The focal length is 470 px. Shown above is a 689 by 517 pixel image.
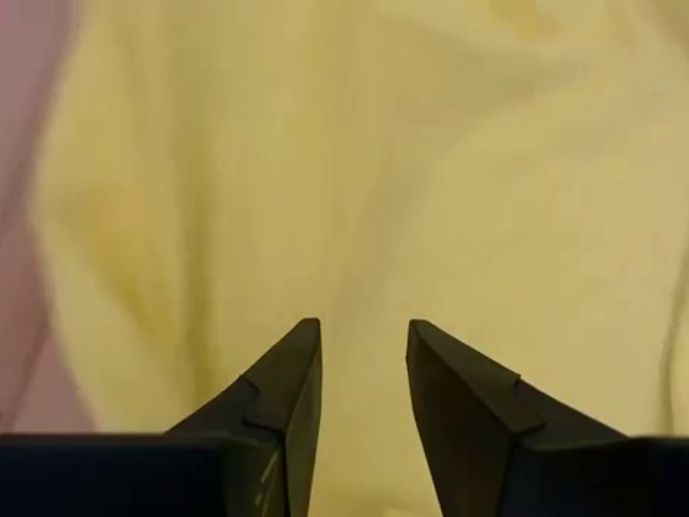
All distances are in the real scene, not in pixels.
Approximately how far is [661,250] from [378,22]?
0.568 ft

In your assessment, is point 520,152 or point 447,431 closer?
point 447,431

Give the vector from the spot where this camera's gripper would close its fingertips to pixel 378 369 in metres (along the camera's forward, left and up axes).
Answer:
(0.092, -0.007, -0.028)

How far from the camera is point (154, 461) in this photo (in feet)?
0.113

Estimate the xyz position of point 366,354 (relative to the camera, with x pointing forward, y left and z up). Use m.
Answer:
(0.202, -0.010, -0.042)

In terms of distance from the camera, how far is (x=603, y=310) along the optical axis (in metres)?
0.218

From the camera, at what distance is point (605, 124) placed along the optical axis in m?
0.228

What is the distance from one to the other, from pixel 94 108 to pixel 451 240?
167 mm

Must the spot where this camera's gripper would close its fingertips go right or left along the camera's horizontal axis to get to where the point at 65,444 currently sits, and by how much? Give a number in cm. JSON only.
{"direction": "left", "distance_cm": 2.8}

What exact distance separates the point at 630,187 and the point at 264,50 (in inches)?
7.28

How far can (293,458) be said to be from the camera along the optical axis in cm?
6.1

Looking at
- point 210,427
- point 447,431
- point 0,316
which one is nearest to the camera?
point 210,427

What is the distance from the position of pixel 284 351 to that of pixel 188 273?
0.402 ft

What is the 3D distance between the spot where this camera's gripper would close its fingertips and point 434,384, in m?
0.025

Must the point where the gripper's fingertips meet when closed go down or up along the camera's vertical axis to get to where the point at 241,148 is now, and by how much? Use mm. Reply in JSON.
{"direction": "up", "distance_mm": 68}

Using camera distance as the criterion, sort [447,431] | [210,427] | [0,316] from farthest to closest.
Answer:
1. [0,316]
2. [447,431]
3. [210,427]

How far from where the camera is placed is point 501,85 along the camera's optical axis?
22.3cm

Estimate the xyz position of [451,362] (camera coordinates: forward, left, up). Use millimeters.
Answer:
(82, -19, -18)

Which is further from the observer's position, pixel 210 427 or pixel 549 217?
pixel 549 217

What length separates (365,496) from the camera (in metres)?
0.197

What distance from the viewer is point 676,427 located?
0.218 meters

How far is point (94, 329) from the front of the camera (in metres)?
0.188

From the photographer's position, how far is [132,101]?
0.655ft

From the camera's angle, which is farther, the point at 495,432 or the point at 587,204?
the point at 587,204

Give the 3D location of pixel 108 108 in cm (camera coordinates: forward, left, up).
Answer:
(19.8, 10.2, 6.5)

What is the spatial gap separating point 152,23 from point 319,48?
75mm

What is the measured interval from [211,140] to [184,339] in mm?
87
